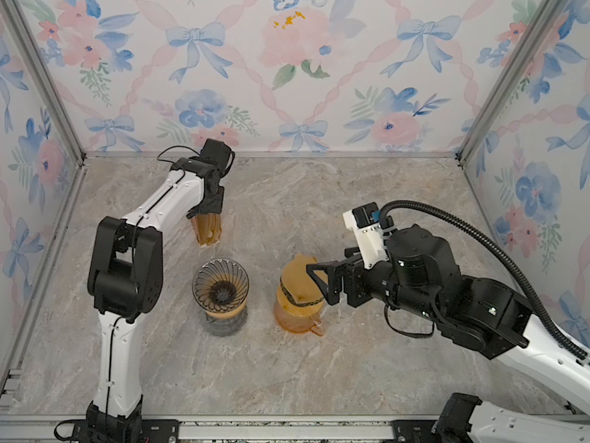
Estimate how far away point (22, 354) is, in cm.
88.1
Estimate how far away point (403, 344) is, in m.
0.882
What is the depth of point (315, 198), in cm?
115.3
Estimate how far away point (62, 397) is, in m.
0.809
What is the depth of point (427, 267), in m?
0.488
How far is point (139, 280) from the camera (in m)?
0.564
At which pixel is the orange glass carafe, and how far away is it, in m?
(301, 324), 0.900 m
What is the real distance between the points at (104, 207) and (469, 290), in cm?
92.0
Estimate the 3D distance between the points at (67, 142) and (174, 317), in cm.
63.9
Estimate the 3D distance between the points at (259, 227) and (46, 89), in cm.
66.7
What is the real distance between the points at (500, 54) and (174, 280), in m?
0.999
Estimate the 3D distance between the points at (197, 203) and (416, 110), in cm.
78.0
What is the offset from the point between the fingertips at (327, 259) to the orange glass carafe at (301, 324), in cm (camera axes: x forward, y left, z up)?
20.5, 1.9, -17.6
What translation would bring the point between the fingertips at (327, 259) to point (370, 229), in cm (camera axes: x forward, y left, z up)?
-11.0, -4.0, 6.1
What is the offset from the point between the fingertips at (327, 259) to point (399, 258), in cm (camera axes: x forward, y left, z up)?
-19.6, -5.0, 3.1
